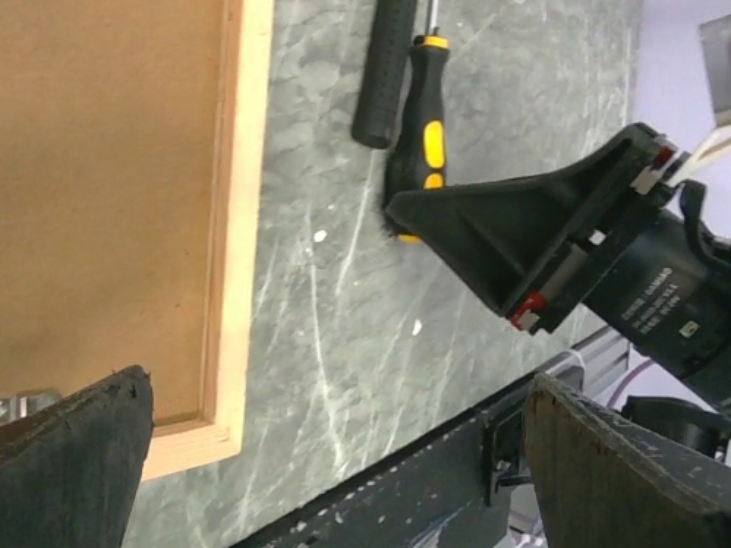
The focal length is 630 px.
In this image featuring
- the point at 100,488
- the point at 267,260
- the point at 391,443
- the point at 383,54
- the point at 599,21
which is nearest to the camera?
the point at 100,488

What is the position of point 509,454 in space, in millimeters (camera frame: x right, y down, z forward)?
(112, 142, 487)

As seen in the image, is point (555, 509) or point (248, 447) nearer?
point (555, 509)

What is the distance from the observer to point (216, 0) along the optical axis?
0.23 metres

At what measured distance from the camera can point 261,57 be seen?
236 mm

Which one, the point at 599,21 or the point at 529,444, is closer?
the point at 529,444

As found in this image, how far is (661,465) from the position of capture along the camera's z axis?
8.9cm

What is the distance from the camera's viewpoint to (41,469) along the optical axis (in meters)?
0.10

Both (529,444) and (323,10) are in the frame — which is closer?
(529,444)

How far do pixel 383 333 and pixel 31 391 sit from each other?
19.8 cm

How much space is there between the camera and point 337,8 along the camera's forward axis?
0.974ft

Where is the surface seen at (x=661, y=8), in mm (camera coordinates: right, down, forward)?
(327, -293, 712)

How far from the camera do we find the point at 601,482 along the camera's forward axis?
9.9 centimetres

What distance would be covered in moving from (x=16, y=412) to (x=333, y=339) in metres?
0.16

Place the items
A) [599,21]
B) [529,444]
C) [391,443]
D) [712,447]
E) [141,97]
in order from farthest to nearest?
1. [599,21]
2. [712,447]
3. [391,443]
4. [141,97]
5. [529,444]

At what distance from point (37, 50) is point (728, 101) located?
24.1cm

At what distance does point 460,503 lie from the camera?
1.475 feet

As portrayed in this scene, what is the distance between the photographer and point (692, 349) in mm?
266

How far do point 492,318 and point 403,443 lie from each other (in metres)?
0.13

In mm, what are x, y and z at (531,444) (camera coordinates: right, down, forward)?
(38, 39, 143)

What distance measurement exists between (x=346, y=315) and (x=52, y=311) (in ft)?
0.52

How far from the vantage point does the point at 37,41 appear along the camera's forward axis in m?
0.18

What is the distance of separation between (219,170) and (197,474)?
124mm
